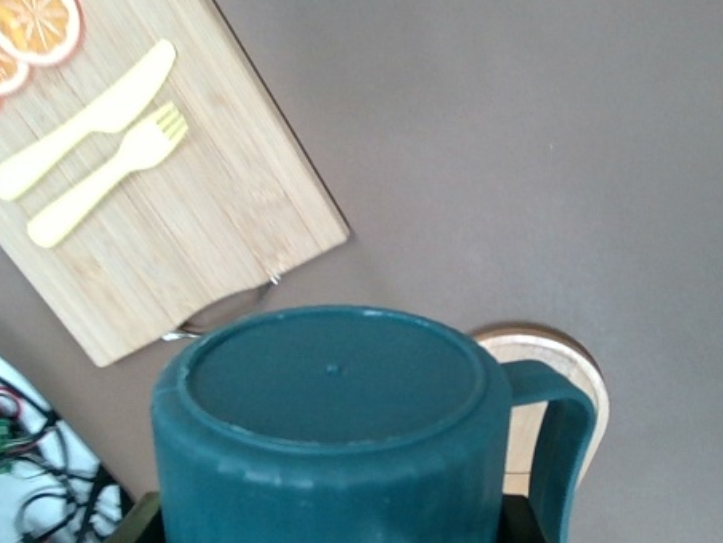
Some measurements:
Depth to the spot at pixel 58,115, please. Give it in cm. Format: JSON
Answer:
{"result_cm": 42.1}
What's the spatial distance between the spot at pixel 48,224 and the spot at pixel 58,115 (cm)? Format: JSON
Answer:
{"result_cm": 7.9}
Give me the range from the camera to the spot at pixel 48,224. Give it in cm. Format: JSON
Answer:
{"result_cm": 45.0}
how far away is the spot at pixel 211,32 from the camera in this shot
Give it in cm. Format: JSON
Answer:
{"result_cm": 38.8}
Depth to the spot at pixel 217,444, please. Give it in cm. Format: JSON
Answer:
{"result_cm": 10.8}
